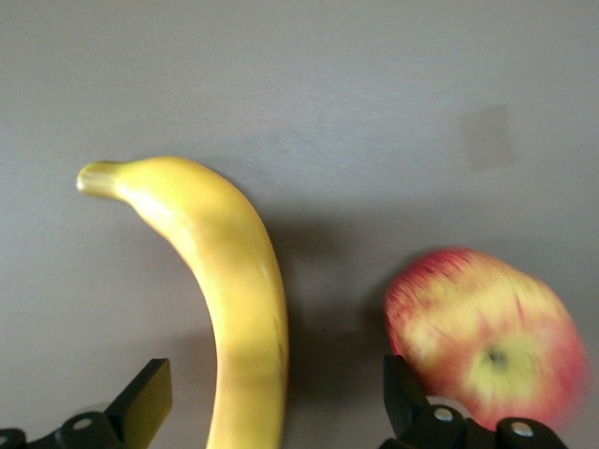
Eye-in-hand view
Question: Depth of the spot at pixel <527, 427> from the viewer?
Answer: 0.095 metres.

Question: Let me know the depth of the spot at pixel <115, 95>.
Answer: 0.179 metres.

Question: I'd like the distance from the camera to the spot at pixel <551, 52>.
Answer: 0.171 metres.

